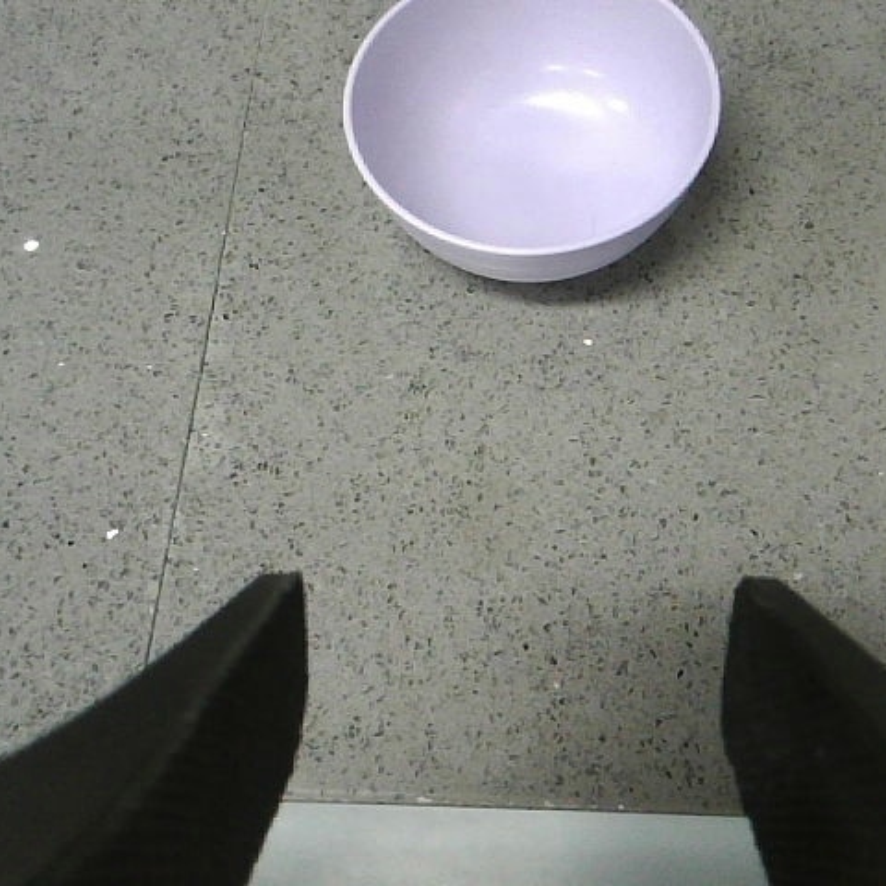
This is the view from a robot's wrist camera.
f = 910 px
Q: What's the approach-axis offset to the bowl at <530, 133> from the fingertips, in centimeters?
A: 28.9 cm
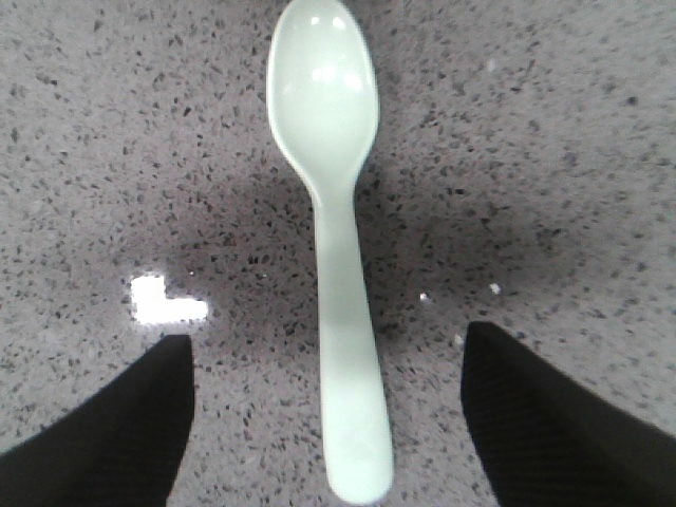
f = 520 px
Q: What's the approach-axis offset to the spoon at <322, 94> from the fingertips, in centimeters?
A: 5.3 cm
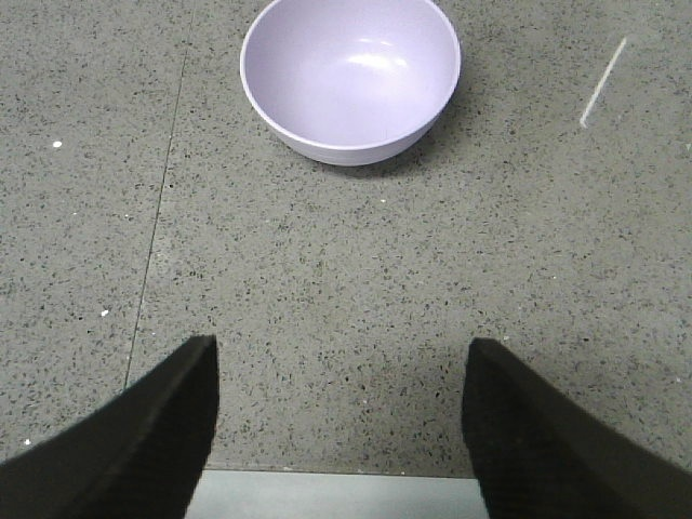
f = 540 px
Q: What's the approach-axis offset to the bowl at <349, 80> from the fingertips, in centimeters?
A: 28.9 cm
